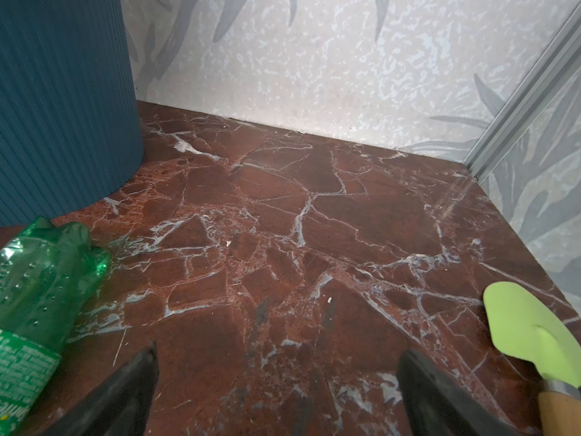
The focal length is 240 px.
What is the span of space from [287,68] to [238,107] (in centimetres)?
10.1

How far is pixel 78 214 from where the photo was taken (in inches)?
8.50

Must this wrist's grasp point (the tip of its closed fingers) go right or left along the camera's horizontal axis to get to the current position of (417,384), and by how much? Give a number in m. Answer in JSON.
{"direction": "right", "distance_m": 0.049}

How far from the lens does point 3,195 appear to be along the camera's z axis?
178 mm

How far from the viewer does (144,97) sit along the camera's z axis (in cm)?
41.6

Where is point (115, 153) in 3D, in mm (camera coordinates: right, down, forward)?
(-171, -59, 229)

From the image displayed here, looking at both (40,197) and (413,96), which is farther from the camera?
(413,96)

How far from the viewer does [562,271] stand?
0.33m

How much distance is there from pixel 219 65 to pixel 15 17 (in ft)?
0.94

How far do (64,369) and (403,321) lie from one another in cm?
24.4

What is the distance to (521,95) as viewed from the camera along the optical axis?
0.39m

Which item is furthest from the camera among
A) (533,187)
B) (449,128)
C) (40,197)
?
(449,128)

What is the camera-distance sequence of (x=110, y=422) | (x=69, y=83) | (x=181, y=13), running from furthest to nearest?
(x=181, y=13) > (x=69, y=83) > (x=110, y=422)

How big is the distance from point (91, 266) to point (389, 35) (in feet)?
1.44

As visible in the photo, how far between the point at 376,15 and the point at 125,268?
1.379 ft

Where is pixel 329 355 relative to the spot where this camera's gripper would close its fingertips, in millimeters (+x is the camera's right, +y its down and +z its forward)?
(35, 42, 85)

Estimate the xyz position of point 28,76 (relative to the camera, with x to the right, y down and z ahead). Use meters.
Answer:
(-0.170, -0.086, 0.148)

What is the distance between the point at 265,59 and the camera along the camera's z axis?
0.38m

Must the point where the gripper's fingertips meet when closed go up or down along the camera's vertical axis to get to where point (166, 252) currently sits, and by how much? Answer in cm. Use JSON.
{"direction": "up", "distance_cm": 2.3}

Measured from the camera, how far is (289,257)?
231mm

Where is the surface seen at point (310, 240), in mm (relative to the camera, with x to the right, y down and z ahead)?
(19, 22, 250)

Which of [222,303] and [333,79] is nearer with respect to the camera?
[222,303]

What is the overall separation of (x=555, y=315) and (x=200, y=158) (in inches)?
15.77

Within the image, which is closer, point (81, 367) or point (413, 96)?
point (81, 367)

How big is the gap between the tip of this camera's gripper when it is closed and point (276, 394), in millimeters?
82

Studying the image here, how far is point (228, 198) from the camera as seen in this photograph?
0.881 ft

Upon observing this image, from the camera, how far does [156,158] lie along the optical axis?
29.1cm
